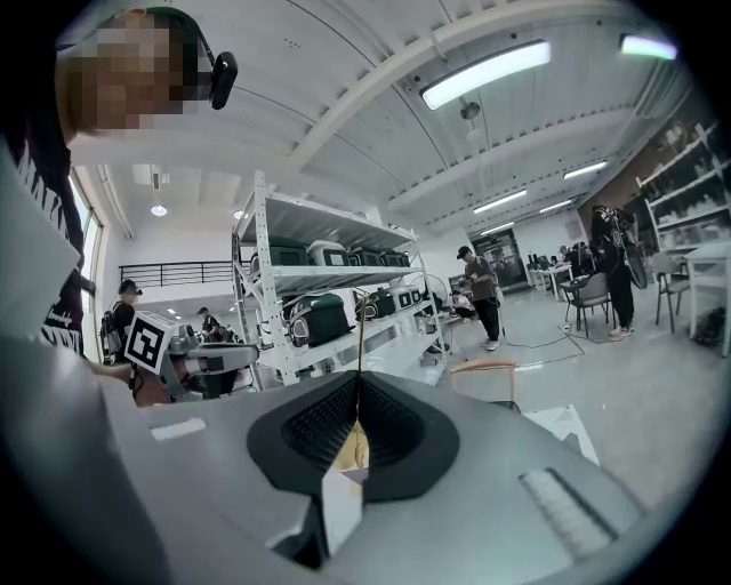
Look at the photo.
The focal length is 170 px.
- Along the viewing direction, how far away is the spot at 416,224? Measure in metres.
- 4.080 metres.
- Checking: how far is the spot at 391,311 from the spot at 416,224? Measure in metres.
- 3.273 metres.
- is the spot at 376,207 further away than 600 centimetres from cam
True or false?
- False.
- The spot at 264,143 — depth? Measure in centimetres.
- 125.1 centimetres.
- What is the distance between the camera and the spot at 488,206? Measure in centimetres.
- 287.8 centimetres.
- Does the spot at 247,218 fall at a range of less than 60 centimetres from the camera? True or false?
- False.
